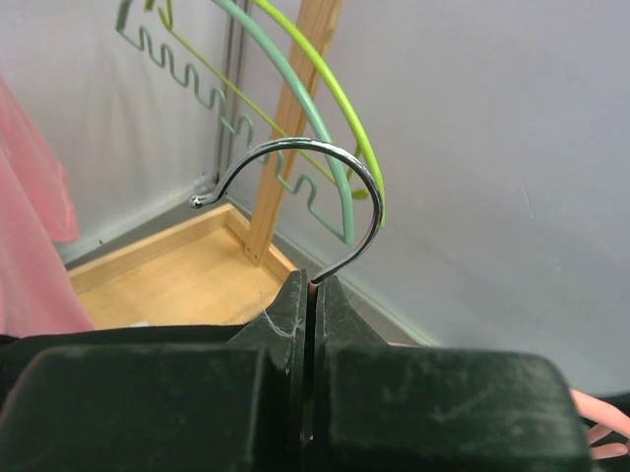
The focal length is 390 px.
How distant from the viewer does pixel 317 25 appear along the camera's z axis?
1.404 feet

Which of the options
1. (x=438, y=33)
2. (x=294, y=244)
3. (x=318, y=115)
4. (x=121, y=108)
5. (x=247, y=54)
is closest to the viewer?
(x=318, y=115)

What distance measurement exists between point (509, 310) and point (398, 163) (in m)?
0.323

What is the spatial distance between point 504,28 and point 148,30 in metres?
0.495

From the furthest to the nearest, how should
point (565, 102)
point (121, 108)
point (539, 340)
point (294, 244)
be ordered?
1. point (294, 244)
2. point (539, 340)
3. point (121, 108)
4. point (565, 102)

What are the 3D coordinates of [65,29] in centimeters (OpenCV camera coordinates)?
(-31.5, -26.4, 48.1)

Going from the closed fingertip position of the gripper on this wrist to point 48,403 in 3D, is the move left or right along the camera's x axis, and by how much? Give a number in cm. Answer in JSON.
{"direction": "left", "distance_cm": 2.0}

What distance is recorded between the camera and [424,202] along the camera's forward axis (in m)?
0.666

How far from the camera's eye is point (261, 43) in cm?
33.0

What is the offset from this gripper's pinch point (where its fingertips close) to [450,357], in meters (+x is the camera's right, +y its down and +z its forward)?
(0.014, -0.006, -0.115)

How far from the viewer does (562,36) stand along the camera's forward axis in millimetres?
450

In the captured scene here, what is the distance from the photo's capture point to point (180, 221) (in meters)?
0.809

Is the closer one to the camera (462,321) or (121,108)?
(121,108)

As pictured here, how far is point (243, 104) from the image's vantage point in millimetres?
794

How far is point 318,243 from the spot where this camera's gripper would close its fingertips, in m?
0.723

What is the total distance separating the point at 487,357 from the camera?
0.034 metres

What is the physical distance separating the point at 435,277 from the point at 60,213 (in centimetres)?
61.5

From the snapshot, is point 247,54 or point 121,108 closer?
point 121,108

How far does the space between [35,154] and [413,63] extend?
0.510 meters

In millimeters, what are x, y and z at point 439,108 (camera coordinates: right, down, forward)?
(186, -193, 575)

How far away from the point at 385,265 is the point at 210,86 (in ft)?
1.627

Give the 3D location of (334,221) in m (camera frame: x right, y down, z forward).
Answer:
(0.040, -0.034, 0.811)

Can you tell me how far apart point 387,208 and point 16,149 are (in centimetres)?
55.0

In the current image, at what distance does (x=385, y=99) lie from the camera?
0.617m

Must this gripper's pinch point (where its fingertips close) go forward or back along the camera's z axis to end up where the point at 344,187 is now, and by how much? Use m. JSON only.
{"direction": "forward", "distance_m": 0.168}

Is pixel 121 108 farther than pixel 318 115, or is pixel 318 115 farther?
pixel 121 108

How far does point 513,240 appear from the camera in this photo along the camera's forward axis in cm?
60.8
